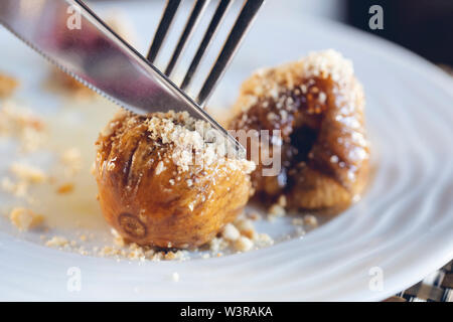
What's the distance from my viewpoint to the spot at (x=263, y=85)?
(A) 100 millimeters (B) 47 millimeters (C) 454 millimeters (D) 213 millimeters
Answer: D
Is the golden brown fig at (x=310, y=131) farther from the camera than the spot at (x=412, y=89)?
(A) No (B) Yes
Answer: A
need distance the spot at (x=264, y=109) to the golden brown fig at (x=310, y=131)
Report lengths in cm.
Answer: 1.4 centimeters
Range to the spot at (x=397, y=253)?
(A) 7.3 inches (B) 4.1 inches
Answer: A
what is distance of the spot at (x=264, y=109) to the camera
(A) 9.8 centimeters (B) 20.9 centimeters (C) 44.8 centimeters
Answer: B
